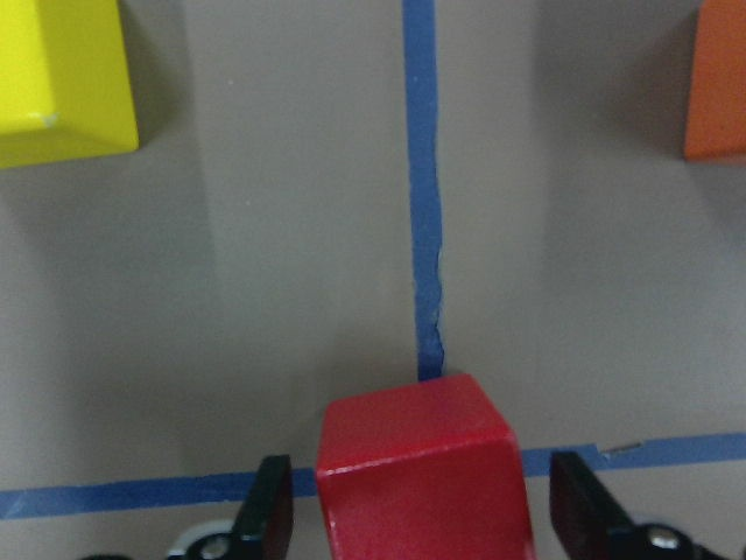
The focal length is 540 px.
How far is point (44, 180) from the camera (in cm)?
16.5
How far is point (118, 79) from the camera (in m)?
0.15
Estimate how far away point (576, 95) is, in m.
0.17
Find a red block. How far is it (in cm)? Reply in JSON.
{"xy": [421, 471], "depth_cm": 13.1}
